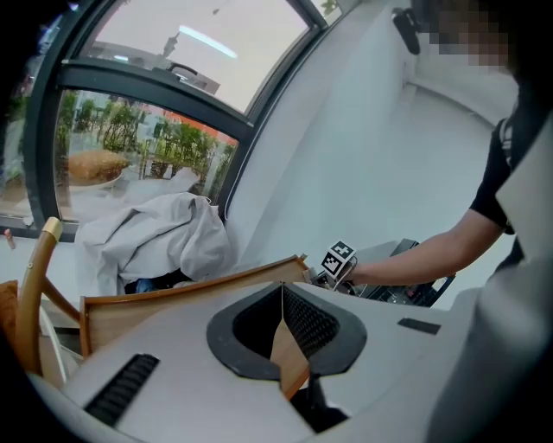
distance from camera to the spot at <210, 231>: 43.5 cm.
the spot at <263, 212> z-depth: 51.9 cm.
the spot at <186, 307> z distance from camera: 19.6 cm.
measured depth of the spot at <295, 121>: 43.6 cm.
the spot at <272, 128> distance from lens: 49.5 cm.
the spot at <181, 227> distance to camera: 42.5 cm.
